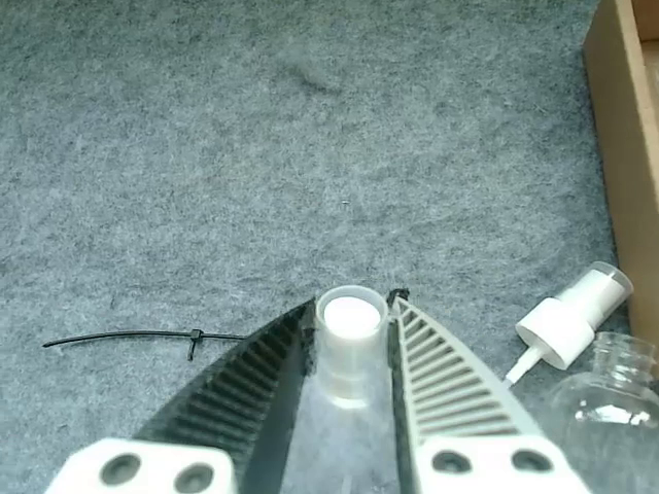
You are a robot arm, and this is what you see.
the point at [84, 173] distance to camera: 24.4 cm
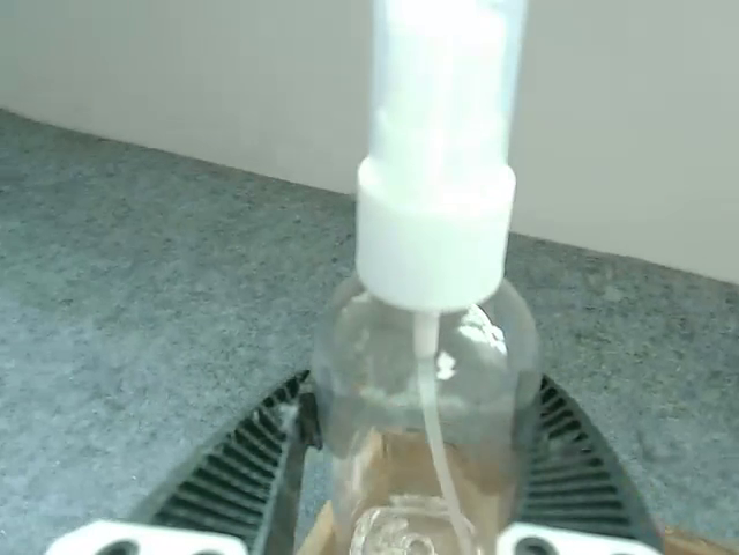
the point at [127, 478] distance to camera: 20.3 cm
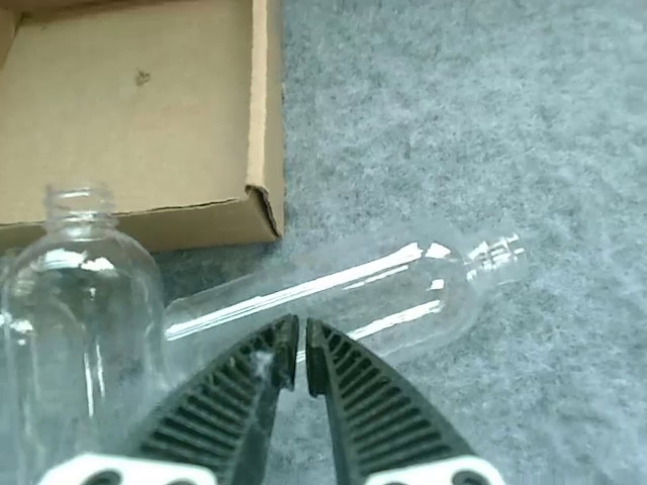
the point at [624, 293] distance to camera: 15.7 cm
